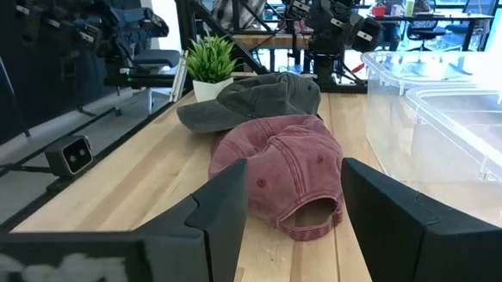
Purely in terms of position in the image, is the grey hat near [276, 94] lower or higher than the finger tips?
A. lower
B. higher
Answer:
B. higher
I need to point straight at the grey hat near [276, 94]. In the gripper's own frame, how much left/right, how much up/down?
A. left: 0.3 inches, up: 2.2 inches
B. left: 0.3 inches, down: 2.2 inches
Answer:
B. left: 0.3 inches, down: 2.2 inches
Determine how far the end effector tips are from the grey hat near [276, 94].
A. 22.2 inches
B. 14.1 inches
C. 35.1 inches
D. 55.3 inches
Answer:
B. 14.1 inches
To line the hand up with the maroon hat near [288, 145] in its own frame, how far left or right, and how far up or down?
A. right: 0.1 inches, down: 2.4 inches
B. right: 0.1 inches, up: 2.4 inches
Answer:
A. right: 0.1 inches, down: 2.4 inches
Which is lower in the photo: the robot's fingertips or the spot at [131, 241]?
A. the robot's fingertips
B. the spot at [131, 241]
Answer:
B. the spot at [131, 241]
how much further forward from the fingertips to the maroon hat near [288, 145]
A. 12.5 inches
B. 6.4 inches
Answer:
B. 6.4 inches
